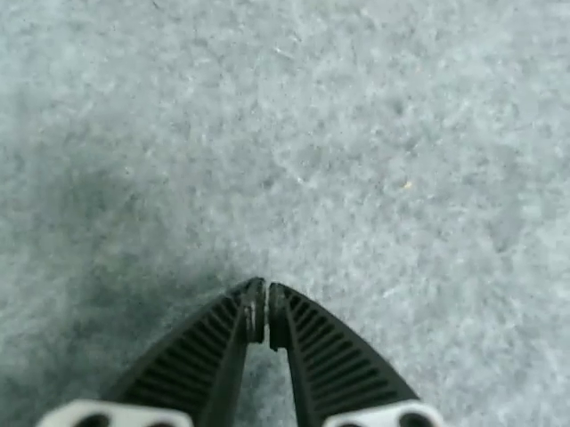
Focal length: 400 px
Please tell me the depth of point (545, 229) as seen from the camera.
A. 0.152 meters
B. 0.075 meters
A. 0.152 meters
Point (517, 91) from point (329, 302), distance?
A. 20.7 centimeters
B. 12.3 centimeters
B. 12.3 centimeters
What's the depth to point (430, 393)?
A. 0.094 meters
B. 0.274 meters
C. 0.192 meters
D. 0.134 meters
D. 0.134 meters
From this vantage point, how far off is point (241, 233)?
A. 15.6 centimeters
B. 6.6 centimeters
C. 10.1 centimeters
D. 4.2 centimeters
A. 15.6 centimeters
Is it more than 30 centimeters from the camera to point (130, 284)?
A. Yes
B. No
B. No
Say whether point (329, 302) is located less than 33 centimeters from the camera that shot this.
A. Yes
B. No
A. Yes
